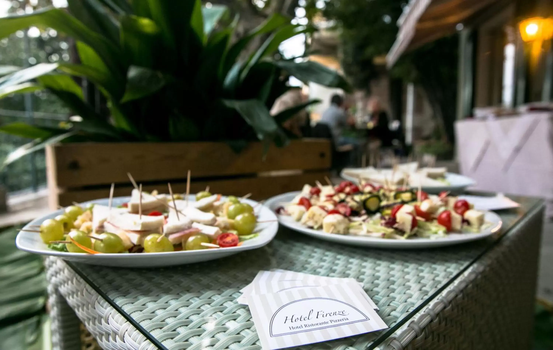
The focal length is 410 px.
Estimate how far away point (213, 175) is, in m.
1.053
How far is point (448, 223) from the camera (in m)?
0.623
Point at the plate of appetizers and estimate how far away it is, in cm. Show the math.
Pixel: (150, 230)
Endpoints: (17, 236), (276, 223)
Span in pixels = √((276 − 17)² + (236 − 223)²) = 259 px
Physical span ≈ 33.6 cm
Depth = focal length × physical span ÷ span in pixels = 410 × 33.6 ÷ 259 = 53.2 cm
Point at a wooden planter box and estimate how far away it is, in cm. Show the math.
Pixel: (174, 165)
Endpoints: (48, 172), (329, 165)
Span in pixels = √((329 − 48)² + (172 − 165)²) = 281 px
Physical span ≈ 68.5 cm
Depth = focal length × physical span ÷ span in pixels = 410 × 68.5 ÷ 281 = 99.9 cm
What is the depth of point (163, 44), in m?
0.942
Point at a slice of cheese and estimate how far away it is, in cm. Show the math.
Pixel: (136, 222)
Endpoints: (107, 219), (162, 224)
Span in pixels = √((162 − 107)² + (224 − 219)²) = 55 px
Physical span ≈ 7.1 cm
Depth = focal length × physical span ÷ span in pixels = 410 × 7.1 ÷ 55 = 52.9 cm
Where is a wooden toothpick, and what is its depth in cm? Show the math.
Pixel: (173, 201)
Endpoints: (168, 182), (179, 220)
Span in pixels = √((179 − 168)² + (220 − 182)²) = 40 px
Physical span ≈ 5.1 cm
Depth = focal length × physical span ÷ span in pixels = 410 × 5.1 ÷ 40 = 52.3 cm
